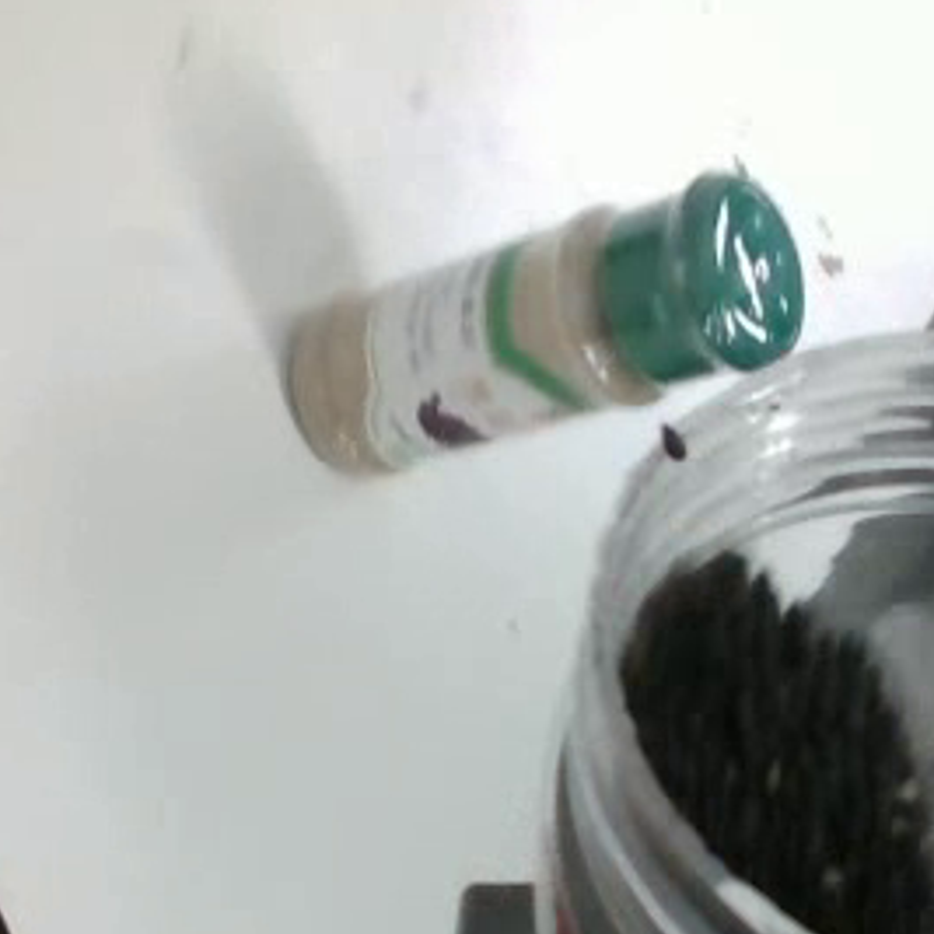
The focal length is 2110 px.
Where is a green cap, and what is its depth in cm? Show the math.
Position in the image: (697, 267)
Opposite edges: (687, 190), (714, 366)
Size in the image = √((714 - 687)² + (366 - 190)²) = 178 px
Physical size ≈ 3.2 cm
Distance from the camera = focal length × physical size / size in the image = 2110 × 3.2 / 178 = 37.9 cm
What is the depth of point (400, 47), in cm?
47.5
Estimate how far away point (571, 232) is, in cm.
39.5
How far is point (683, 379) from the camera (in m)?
0.395
